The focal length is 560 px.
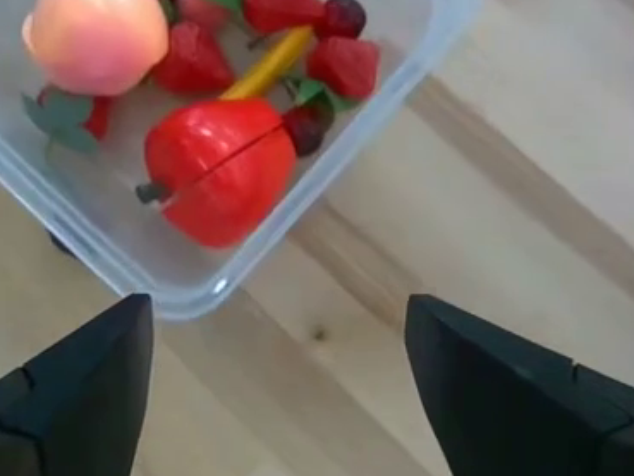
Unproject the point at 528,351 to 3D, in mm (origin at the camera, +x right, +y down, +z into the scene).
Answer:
(30, 16, 85)

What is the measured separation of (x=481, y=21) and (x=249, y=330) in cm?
17.8

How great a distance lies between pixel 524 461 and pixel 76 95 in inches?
8.38

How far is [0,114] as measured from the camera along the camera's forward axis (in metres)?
0.26

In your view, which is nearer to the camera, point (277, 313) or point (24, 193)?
point (24, 193)

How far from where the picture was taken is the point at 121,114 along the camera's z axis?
25.7 centimetres

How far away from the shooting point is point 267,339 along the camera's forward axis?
0.26 metres

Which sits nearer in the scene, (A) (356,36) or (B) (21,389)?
(B) (21,389)

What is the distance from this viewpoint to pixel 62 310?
9.99 inches

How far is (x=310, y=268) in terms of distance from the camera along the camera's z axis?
258 millimetres

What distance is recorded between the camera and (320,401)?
0.836ft

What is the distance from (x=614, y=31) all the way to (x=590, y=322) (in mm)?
130

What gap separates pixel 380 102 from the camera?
19.5 cm

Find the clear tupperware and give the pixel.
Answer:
[193, 88]

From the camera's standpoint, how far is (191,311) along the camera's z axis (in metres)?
0.19

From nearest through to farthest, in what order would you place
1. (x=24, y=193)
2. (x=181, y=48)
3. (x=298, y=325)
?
(x=24, y=193)
(x=181, y=48)
(x=298, y=325)

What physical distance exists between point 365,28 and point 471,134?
0.07 meters

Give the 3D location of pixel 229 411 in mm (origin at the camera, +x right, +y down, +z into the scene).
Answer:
(-40, 79, 253)
